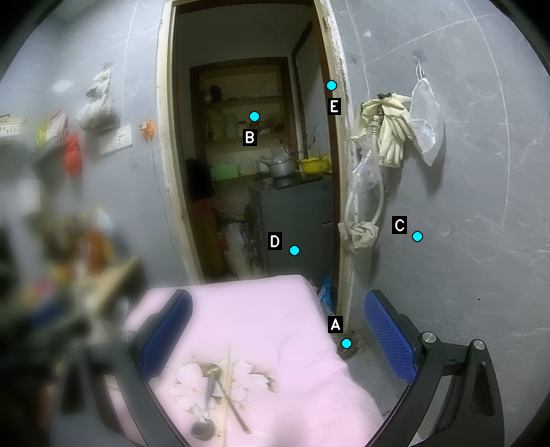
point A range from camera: 107.0 centimetres
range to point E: 73.1 centimetres
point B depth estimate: 188.4 centimetres
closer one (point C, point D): Point C
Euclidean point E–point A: 134.0 centimetres
